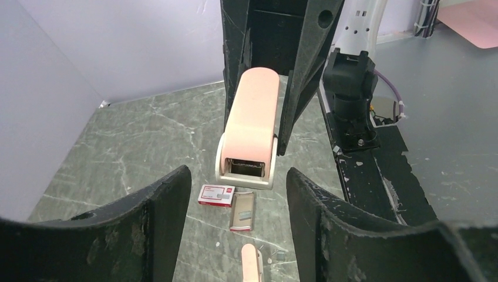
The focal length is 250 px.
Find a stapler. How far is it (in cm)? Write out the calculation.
Location: (246, 154)
Opposite edges: (226, 124), (273, 129)
Apparent size = sqrt((273 - 226)**2 + (129 - 124)**2) = 47 px
Real size ~ 2.2 cm
Distance = focal length * real size / apparent size = 250 * 2.2 / 47 = 11.7 cm
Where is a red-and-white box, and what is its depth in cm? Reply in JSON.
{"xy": [216, 194], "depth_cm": 48.4}
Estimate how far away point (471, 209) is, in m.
0.367
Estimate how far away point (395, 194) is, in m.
0.408
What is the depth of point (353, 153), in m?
0.483
